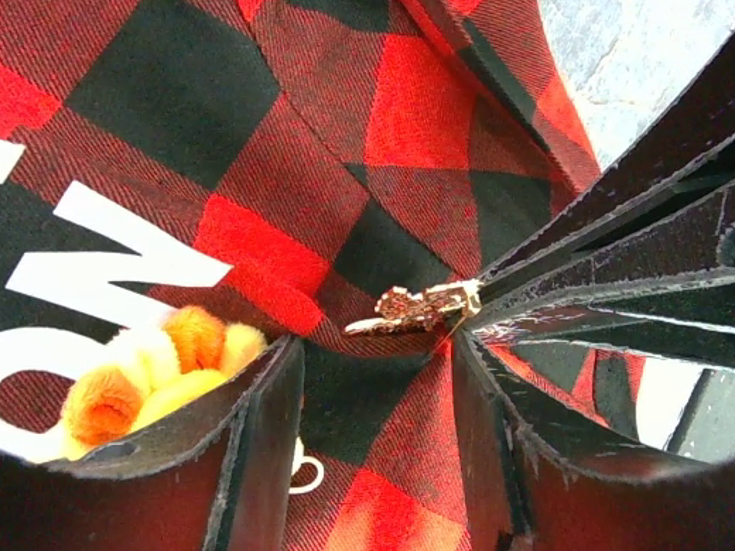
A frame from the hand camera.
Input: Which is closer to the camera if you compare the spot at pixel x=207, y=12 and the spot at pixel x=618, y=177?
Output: spot at pixel x=618, y=177
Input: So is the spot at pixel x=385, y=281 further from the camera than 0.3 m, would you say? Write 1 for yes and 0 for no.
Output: 0
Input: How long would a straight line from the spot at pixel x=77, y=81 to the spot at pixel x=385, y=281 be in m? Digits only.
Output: 0.092
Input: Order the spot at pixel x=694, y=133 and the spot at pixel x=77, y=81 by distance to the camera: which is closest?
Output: spot at pixel x=694, y=133
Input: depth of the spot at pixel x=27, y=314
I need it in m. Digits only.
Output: 0.120
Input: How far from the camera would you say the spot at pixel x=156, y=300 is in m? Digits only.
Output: 0.133
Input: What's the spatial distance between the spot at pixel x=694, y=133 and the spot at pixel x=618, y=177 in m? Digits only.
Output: 0.017
